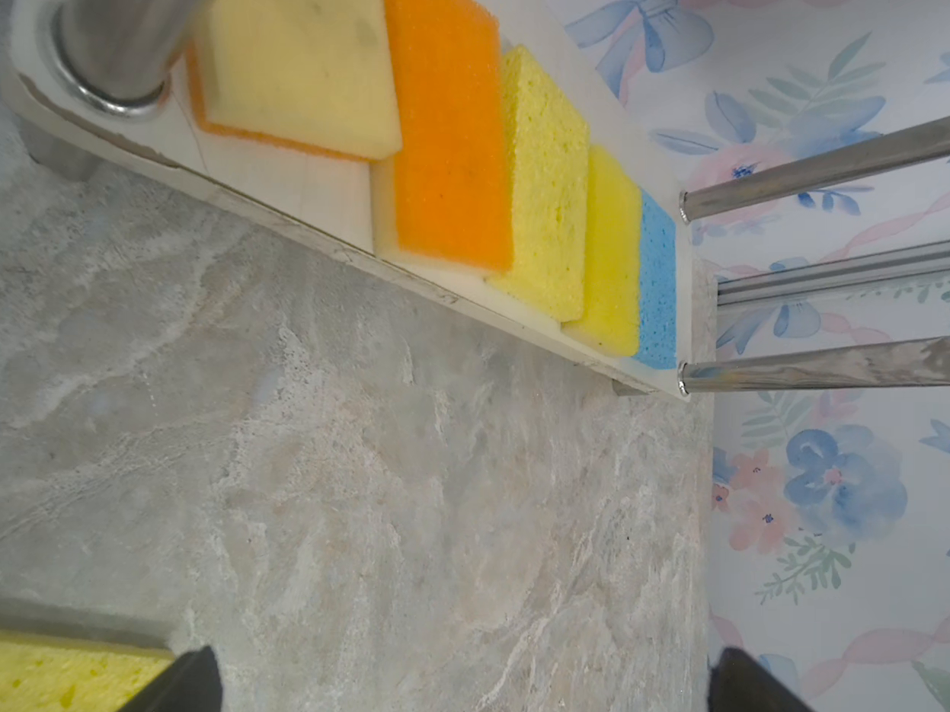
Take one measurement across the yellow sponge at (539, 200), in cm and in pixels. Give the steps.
True size ≈ 12.5 cm
Edge pixels: (535, 306), (544, 71)
Size in pixels = sqrt((544 - 535)^2 + (306 - 71)^2) = 235 px
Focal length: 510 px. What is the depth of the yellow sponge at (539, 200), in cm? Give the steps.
Distance = focal length * true size / size in pixels = 510 * 12.5 / 235 = 27.1 cm
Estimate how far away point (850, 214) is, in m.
0.663
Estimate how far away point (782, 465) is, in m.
0.753
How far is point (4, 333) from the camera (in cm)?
17.3
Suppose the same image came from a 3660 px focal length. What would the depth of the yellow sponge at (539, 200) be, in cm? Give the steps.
Distance = focal length * true size / size in pixels = 3660 * 12.5 / 235 = 194.7 cm
